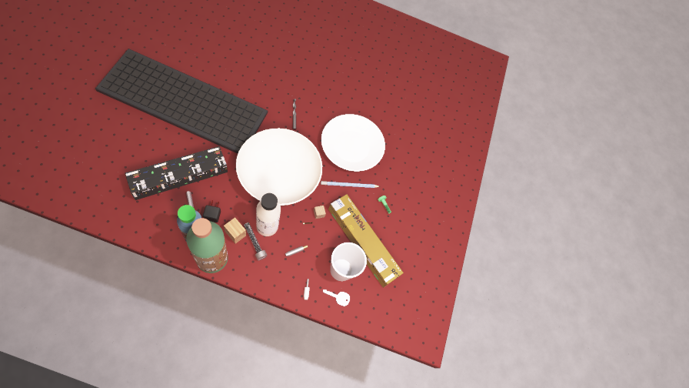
**the camera and the block located at (234, 230) less than 2000 mm apart? (yes/no)**
Yes

**What distance separates the box located at (176, 172) from the camera? Measure in millimetres. Roughly is fine.**
909 mm

**So how far is the block located at (234, 230) from the bottle located at (267, 215)? Measure in millimetres. Roughly is fine.**
100 mm

**What distance separates the plug located at (211, 212) from the camera? Measure in millimetres. Roughly is fine.**
903 mm

**what depth is the bottle located at (267, 215) at
Measure in millimetres. Roughly is fine.**
829 mm

**The spot at pixel (537, 105) vs the spot at pixel (478, 242), which is nearer the lens?**
The spot at pixel (478, 242)

